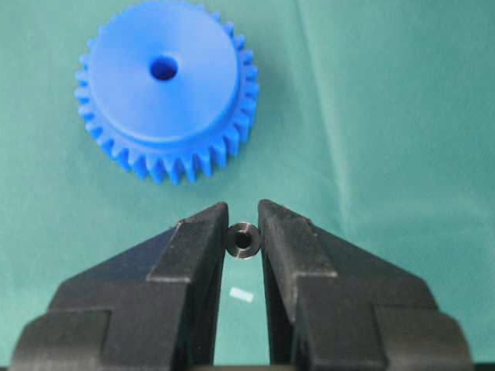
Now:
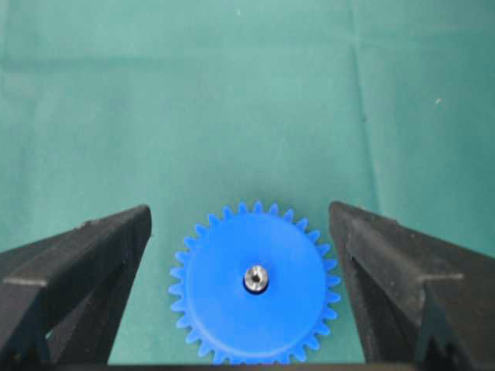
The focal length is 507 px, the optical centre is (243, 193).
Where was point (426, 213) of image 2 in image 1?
[349, 11]
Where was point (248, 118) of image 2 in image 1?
out of view
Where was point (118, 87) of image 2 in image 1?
out of view
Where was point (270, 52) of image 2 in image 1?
out of view
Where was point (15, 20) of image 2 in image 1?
out of view
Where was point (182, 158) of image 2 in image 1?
out of view
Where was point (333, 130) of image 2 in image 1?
out of view
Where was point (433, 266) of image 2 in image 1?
on the gripper
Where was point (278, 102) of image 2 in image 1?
out of view
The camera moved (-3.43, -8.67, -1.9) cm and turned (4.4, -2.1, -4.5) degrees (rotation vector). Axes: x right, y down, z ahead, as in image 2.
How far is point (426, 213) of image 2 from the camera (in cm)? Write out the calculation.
Match in image 1: (349, 11)
Lens distortion: small
Corrected for the turn = (349, 11) rotated by (-4.4, 2.1, 4.5) degrees = (378, 62)
Shift in y = 62 - 213 = -151 px
Pixels from centre = 62 - 193 = -131 px
Depth = (focal length * move down - pixels from centre * move ahead) / shift = (507 * (-8.67) - (-131) * (-1.9)) / (-151) = (-4395.69 - 248.9) / (-151) = -4644.59 / (-151) = 30.8 cm
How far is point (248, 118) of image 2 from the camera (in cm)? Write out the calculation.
Match in image 1: out of view, so can't triangulate
Depth by eye ≈ 32.5 cm
